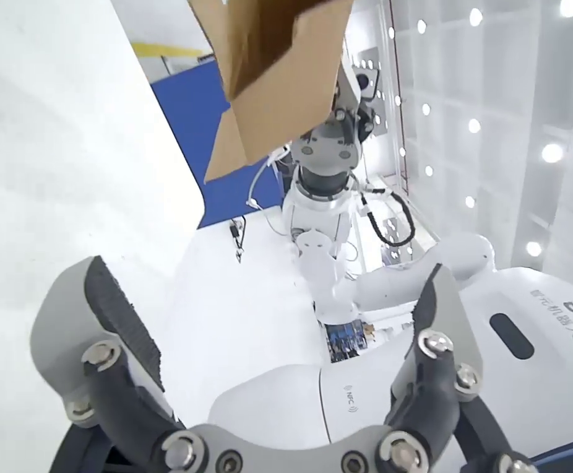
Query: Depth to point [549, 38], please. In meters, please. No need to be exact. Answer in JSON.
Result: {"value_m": 3.66}
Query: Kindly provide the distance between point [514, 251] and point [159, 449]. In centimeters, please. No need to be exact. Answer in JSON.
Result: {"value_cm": 652}
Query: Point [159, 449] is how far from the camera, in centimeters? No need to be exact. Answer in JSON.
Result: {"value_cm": 6}
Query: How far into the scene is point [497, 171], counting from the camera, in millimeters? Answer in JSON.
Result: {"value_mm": 5078}
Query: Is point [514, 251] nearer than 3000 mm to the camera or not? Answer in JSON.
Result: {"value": false}
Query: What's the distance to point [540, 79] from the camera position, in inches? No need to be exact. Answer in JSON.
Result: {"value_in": 155}
